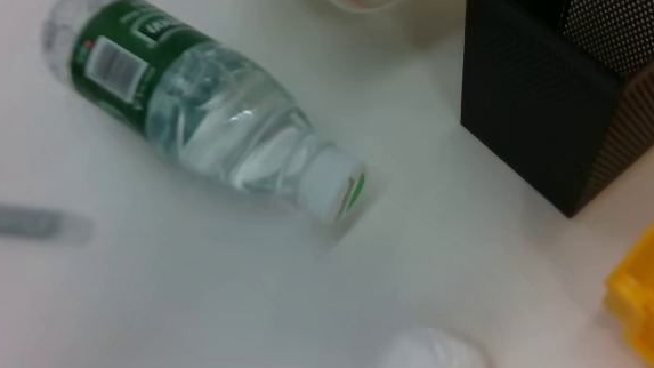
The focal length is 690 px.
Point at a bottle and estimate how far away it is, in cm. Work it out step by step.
Position in the image: (217, 118)
Opposite edges: (173, 160), (234, 50)
Size in the image = sqrt((234 - 173)**2 + (160 - 50)**2) = 126 px
True size ~ 5.9 cm
Depth = focal length * true size / size in the image = 690 * 5.9 / 126 = 32.3 cm
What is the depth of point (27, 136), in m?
0.384
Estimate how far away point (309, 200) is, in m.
0.299
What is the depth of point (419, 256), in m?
0.317
